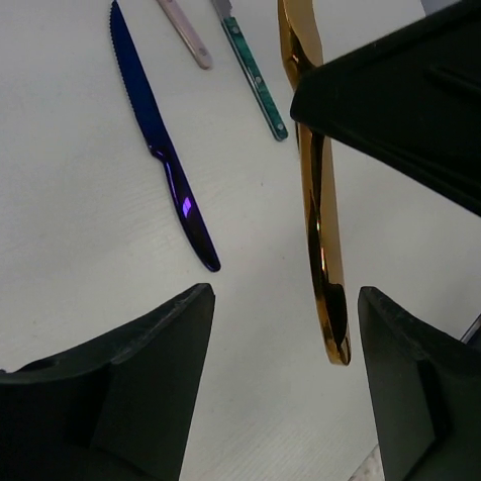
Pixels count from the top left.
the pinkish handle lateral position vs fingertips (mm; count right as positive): -87
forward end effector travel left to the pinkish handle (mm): 253
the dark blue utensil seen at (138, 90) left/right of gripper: left
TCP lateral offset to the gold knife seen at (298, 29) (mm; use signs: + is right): 5
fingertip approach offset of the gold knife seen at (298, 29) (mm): 26
